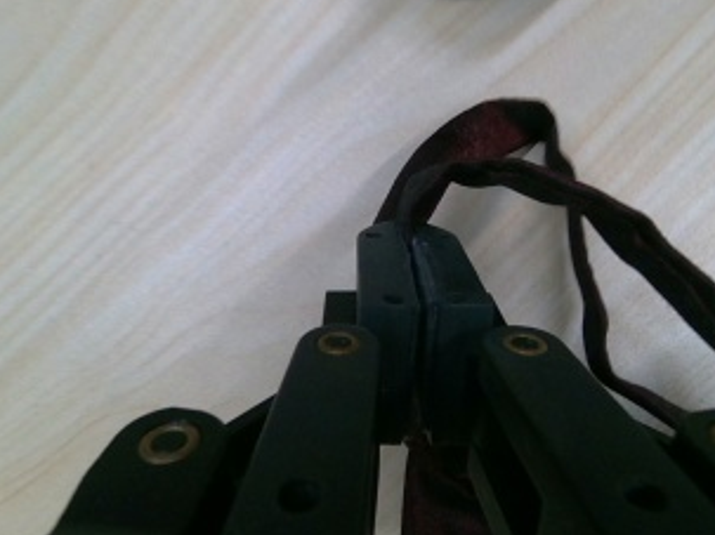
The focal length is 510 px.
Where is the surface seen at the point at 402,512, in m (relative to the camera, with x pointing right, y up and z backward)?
(0.011, -0.058, -0.120)

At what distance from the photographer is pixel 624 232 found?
0.386 ft

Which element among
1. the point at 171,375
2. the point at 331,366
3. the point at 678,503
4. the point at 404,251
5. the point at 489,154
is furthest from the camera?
the point at 171,375

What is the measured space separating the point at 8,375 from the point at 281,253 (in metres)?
0.091

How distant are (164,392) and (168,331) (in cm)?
1.7

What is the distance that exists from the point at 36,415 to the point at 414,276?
4.90 inches

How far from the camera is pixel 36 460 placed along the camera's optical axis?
0.492 feet

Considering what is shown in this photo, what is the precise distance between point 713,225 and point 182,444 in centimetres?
13.3

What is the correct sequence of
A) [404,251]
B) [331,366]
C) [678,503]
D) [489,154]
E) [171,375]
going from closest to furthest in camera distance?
1. [678,503]
2. [331,366]
3. [404,251]
4. [489,154]
5. [171,375]

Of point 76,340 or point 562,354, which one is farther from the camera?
point 76,340

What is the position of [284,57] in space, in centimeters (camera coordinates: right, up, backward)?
(-2.1, 6.0, -14.7)

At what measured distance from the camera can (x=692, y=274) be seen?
4.69 inches

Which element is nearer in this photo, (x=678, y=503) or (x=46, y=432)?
(x=678, y=503)

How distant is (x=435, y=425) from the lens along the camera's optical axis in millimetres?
86

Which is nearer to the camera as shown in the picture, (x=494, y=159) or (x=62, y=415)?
(x=494, y=159)

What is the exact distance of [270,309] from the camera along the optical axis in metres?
0.142

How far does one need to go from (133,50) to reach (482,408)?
14.4 centimetres

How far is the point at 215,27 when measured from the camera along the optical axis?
5.93 inches

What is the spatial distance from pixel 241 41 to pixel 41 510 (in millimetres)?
148

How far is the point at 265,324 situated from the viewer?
142 millimetres

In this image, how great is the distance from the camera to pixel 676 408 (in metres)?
0.122

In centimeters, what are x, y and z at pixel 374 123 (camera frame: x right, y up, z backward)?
(0.5, 4.0, -14.1)

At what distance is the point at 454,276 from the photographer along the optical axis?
0.301 ft
